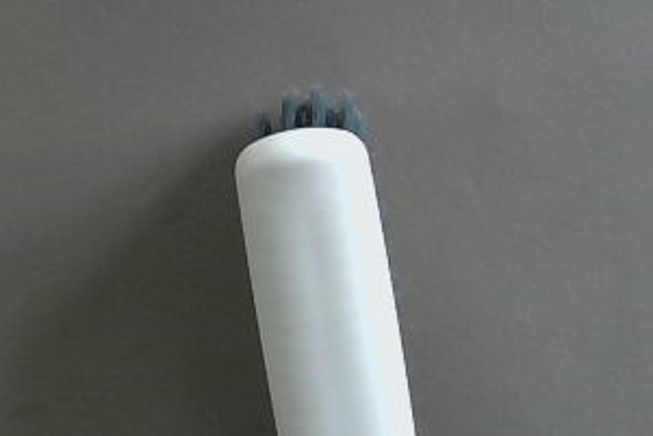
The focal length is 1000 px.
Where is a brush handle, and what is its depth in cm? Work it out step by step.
Pixel: (311, 222)
Edges: (267, 377), (402, 355)
Apparent size = √((402 - 267)² + (377 - 355)²) = 137 px
Actual size ≈ 4.0 cm
Depth = focal length · actual size / apparent size = 1000 · 4.0 / 137 = 29.2 cm
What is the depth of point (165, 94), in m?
0.344
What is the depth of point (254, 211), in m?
0.286
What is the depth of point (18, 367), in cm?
35.7
